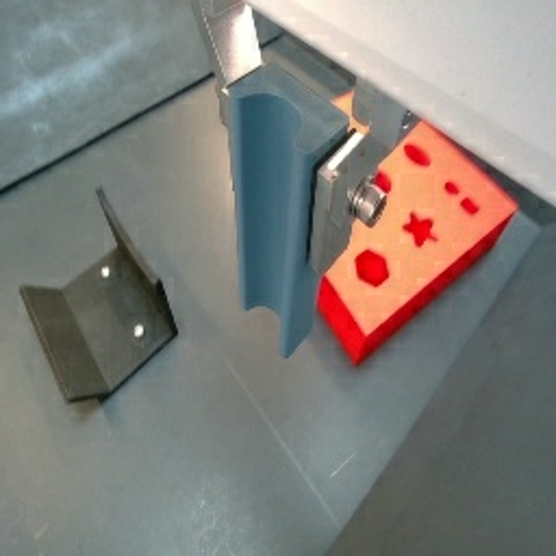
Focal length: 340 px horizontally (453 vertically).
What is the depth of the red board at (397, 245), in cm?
37.5
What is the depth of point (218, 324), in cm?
36.4
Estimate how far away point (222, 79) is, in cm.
12.0
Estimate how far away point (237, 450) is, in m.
0.31
